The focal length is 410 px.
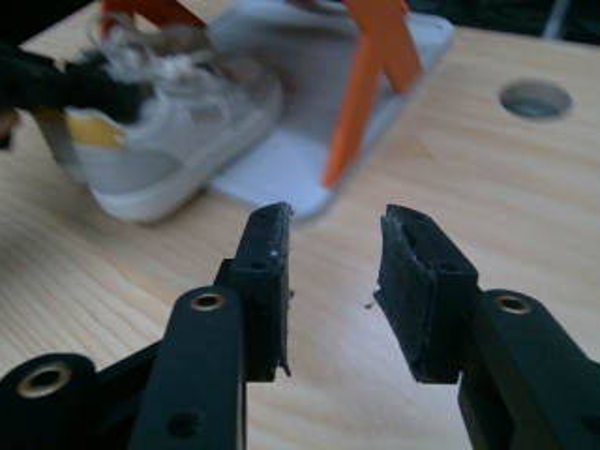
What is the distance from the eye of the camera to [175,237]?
0.869 feet

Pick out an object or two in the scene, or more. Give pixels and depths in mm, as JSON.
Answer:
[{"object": "sneakers", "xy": [177, 120], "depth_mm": 236}]

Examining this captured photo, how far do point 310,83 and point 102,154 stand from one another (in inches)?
7.06

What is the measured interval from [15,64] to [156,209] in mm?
103

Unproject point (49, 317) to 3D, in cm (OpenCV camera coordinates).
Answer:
(-14.8, 5.5, 24.1)

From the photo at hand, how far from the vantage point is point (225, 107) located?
26.0 cm

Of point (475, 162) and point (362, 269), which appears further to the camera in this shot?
point (475, 162)

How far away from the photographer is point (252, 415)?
19.0 centimetres

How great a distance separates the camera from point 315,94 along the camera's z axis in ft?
1.05

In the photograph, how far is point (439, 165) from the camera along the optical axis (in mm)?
269

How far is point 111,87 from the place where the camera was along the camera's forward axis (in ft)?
0.75

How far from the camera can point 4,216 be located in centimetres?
30.2

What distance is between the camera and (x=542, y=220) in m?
0.23

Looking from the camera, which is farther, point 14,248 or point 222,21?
point 222,21

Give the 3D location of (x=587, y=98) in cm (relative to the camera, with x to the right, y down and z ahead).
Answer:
(20.7, -9.1, 29.0)

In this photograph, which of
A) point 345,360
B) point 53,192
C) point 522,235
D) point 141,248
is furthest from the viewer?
point 53,192

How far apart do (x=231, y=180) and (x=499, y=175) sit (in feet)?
0.57

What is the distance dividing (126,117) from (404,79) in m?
0.19
